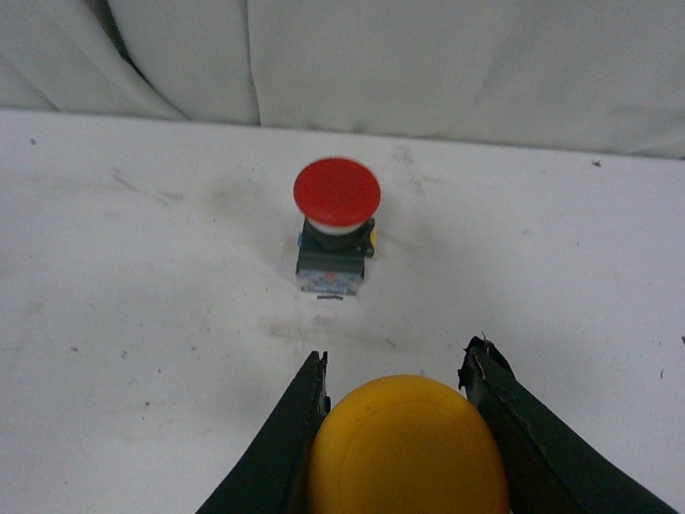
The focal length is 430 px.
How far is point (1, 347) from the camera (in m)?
0.216
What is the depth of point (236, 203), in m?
0.271
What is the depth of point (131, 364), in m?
0.216
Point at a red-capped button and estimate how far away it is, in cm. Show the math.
Pixel: (336, 192)
Edges: (293, 192), (380, 192)
Size in pixels = 380 - 293 = 87 px
True size ≈ 3.8 cm
Distance = focal length × true size / size in pixels = 430 × 3.8 / 87 = 18.8 cm
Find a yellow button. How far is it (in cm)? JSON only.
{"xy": [402, 444], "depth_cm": 7.3}
